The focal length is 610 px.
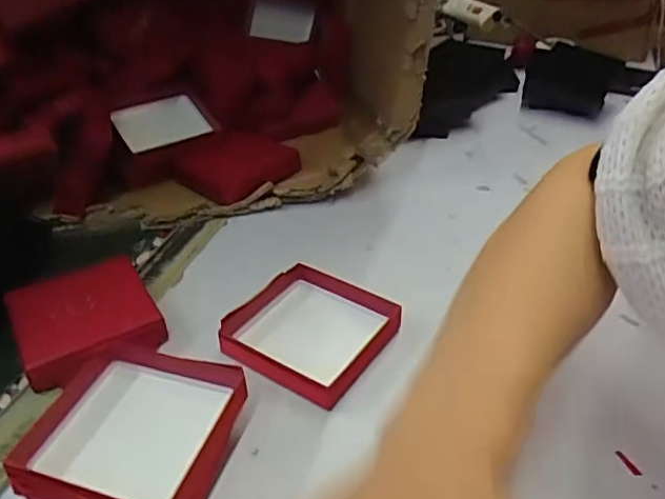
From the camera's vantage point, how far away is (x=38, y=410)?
0.38m

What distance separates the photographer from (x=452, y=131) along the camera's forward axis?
2.292 feet

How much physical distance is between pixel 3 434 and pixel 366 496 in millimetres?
259

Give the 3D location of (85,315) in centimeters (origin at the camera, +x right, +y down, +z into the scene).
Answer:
(-17.1, 4.6, 42.1)

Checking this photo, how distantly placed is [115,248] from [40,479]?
271 millimetres

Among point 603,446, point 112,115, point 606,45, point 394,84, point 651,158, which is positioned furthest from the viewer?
point 606,45

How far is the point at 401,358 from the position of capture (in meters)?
0.42

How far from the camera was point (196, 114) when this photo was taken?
631mm

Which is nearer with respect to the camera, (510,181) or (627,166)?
(627,166)

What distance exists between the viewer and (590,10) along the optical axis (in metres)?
0.80

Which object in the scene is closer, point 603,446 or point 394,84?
point 603,446

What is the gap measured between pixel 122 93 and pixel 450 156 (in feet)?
1.12

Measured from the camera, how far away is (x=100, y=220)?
1.791ft

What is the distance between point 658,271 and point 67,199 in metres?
0.47

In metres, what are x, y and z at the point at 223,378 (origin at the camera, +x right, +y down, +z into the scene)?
(-0.065, 0.076, 0.362)

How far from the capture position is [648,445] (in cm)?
35.7

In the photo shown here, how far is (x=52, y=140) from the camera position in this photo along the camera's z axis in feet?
1.73

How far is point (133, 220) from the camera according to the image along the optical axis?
553mm

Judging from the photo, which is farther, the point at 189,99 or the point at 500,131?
the point at 500,131

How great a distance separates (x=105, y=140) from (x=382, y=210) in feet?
0.85

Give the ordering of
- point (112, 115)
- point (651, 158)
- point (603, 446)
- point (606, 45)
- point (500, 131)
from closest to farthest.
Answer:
point (651, 158) < point (603, 446) < point (112, 115) < point (500, 131) < point (606, 45)

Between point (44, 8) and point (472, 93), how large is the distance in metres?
0.47

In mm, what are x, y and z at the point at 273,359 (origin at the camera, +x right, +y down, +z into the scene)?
(-38, 69, 386)
